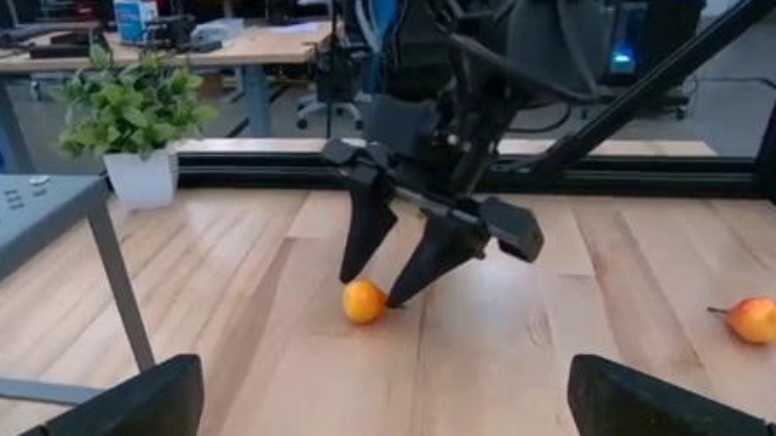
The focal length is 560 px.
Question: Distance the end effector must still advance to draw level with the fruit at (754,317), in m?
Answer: 0.246

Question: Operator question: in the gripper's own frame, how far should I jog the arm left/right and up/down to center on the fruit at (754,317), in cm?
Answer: right by 26.5 and down by 9.0

